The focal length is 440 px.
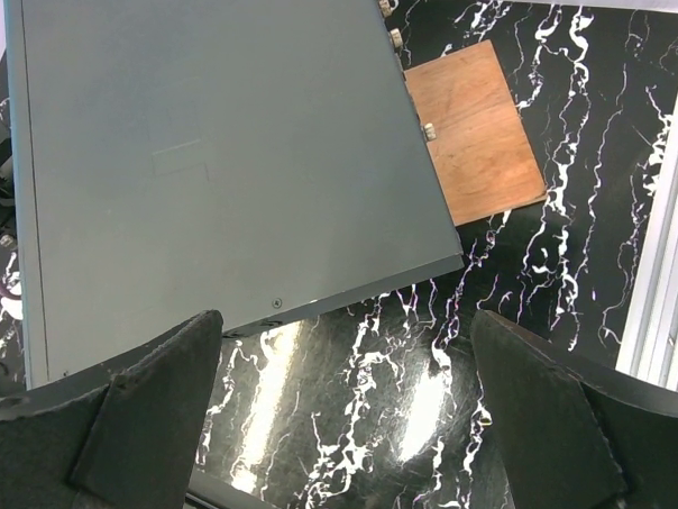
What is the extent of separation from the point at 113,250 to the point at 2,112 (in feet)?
2.450

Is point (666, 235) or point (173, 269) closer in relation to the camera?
point (173, 269)

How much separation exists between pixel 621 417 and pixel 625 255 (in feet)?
1.602

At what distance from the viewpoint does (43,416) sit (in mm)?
66

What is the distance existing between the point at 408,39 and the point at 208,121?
429 mm

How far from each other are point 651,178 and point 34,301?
23.56 inches

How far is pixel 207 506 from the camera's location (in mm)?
553

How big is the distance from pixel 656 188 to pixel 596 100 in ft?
0.411

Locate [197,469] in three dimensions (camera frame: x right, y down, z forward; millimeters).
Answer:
(-185, 279, 568)

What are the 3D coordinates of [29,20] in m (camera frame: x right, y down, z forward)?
(-0.250, -0.188, 0.363)

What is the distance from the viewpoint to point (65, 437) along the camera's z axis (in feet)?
0.225

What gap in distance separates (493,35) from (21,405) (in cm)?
63.9

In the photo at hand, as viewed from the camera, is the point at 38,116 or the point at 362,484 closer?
the point at 38,116

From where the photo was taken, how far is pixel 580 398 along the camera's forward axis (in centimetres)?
8.0

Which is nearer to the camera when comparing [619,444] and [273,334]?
[619,444]

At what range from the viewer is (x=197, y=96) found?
0.285 m

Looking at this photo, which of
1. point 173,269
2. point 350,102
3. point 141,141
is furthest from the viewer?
point 141,141

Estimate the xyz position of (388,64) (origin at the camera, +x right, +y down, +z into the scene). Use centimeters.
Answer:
(2.7, -10.3, 24.0)

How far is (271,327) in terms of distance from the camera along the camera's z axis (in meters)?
0.265

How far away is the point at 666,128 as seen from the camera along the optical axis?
48.8 centimetres

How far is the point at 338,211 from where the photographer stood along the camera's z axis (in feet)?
0.767

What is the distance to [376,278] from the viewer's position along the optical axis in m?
0.219

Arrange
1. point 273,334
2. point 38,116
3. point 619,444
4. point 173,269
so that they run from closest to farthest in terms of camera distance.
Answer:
point 619,444
point 173,269
point 38,116
point 273,334
